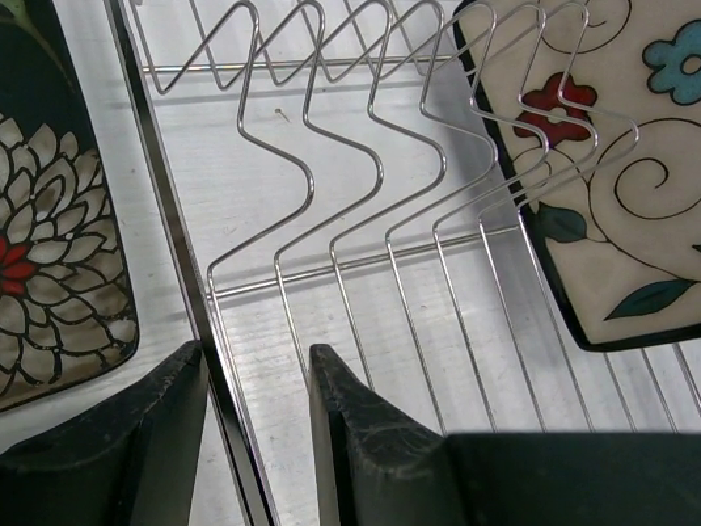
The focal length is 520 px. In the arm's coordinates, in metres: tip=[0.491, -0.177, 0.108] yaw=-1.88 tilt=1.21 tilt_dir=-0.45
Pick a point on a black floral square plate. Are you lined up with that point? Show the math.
Black floral square plate: at (1, 304)
Spot straight below the gripper: (193, 389)
Offset right in the image ≈ -0.081 m
Offset up in the image ≈ 0.029 m
Image right, in the arm's axes = (cos(yaw), sin(yaw)) = (cos(-1.88), sin(-1.88)) = (-0.304, -0.953)
Image up, in the arm's axes = (-sin(yaw), cos(yaw)) = (0.953, -0.304)
Move = offset right · image right + offset up · image up = -0.081 · (-0.304, -0.953) + 0.029 · (0.953, -0.304) = (0.052, 0.068) m
Goal = tip + move = (0.491, -0.177) + (0.052, 0.068) = (0.543, -0.109) m
Length of the move = √(0.052² + 0.068²) = 0.086 m
Lined up (within 0.02 m)? 0.086 ≥ 0.02, so no
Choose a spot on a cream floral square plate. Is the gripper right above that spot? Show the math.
Cream floral square plate: at (616, 235)
Spot straight below the gripper: (193, 389)
Offset right in the image ≈ 0.195 m
Offset up in the image ≈ 0.077 m
Image right, in the arm's axes = (cos(yaw), sin(yaw)) = (cos(-1.88), sin(-1.88)) = (-0.304, -0.953)
Image up, in the arm's axes = (-sin(yaw), cos(yaw)) = (0.953, -0.304)
Move = offset right · image right + offset up · image up = 0.195 · (-0.304, -0.953) + 0.077 · (0.953, -0.304) = (0.014, -0.209) m
Goal = tip + move = (0.491, -0.177) + (0.014, -0.209) = (0.505, -0.386) m
Length of the move = √(0.014² + (-0.209)²) = 0.209 m
Lined up (within 0.02 m)? 0.209 ≥ 0.02, so no
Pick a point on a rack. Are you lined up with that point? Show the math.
Rack: at (336, 198)
Spot straight below the gripper: (193, 389)
Offset right in the image ≈ 0.072 m
Offset up in the image ≈ 0.105 m
Image right, in the arm's axes = (cos(yaw), sin(yaw)) = (cos(-1.88), sin(-1.88)) = (-0.304, -0.953)
Image up, in the arm's axes = (-sin(yaw), cos(yaw)) = (0.953, -0.304)
Move = offset right · image right + offset up · image up = 0.072 · (-0.304, -0.953) + 0.105 · (0.953, -0.304) = (0.078, -0.101) m
Goal = tip + move = (0.491, -0.177) + (0.078, -0.101) = (0.569, -0.278) m
Length of the move = √(0.078² + (-0.101)²) = 0.128 m
Lined up (within 0.02 m)? 0.128 ≥ 0.02, so no
